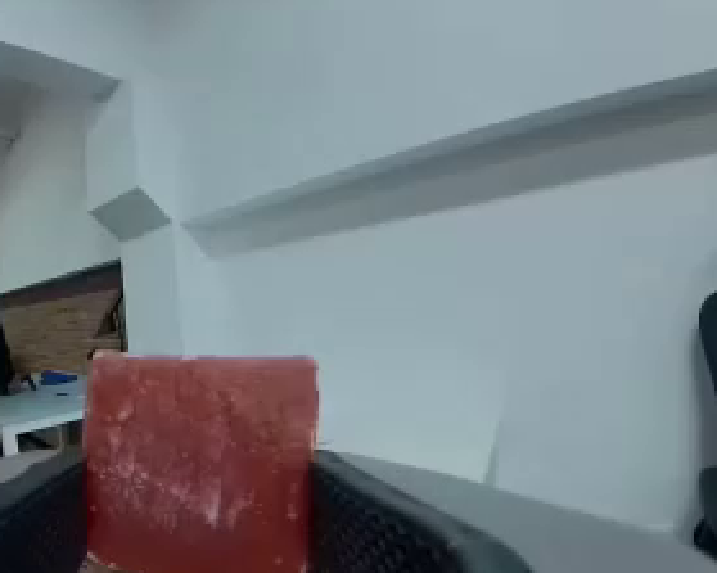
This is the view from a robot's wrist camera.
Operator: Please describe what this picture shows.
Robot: A worn red block is positioned between two black textured gripper fingers, with pale walls, a white table and part of a brick-patterned surface in the background.
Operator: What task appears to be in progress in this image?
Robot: Gripping or holding a red block
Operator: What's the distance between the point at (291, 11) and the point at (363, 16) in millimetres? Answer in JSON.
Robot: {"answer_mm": 281}
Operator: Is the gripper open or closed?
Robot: The gripper is partly open, with its fingers on either side of the red block.
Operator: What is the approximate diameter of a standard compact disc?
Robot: About 12 centimetres
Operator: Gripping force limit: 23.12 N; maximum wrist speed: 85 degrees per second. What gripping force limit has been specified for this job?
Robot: The specified gripping force limit is 23.12 N.
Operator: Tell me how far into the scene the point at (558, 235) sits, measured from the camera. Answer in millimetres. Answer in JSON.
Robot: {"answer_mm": 1052}
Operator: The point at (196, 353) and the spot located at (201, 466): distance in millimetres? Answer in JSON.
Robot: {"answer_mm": 1475}
